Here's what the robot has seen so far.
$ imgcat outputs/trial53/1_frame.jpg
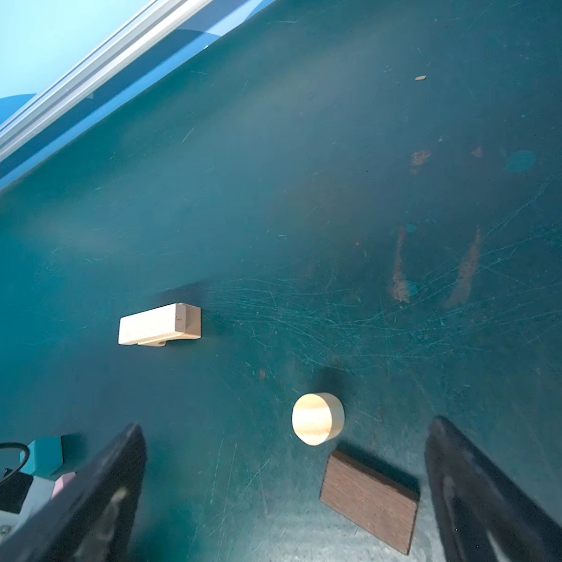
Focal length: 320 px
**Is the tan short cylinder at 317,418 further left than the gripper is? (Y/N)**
N

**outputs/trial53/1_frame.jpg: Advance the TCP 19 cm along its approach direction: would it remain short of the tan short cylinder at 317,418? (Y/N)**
N

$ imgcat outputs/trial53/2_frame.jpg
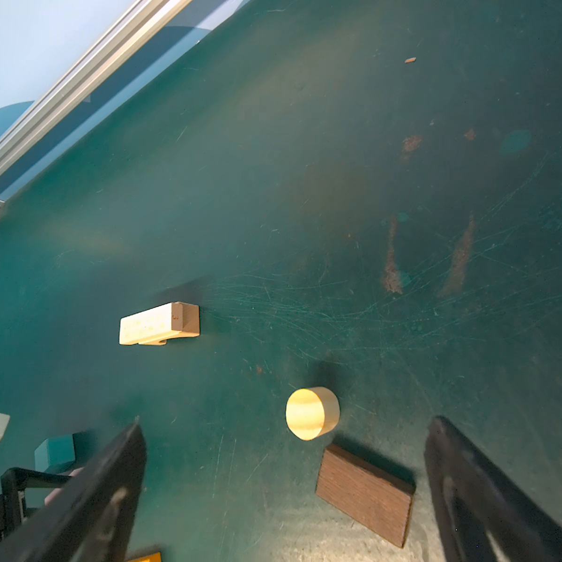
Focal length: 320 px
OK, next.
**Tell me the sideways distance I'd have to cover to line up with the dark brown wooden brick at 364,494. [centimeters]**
Taken left-right from the claw, the dark brown wooden brick at 364,494 is located 5.9 cm to the right.

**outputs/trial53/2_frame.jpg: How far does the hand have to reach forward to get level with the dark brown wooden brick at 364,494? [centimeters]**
Measured along the approach axis, the fingertips are short of the dark brown wooden brick at 364,494 by 5.6 cm.

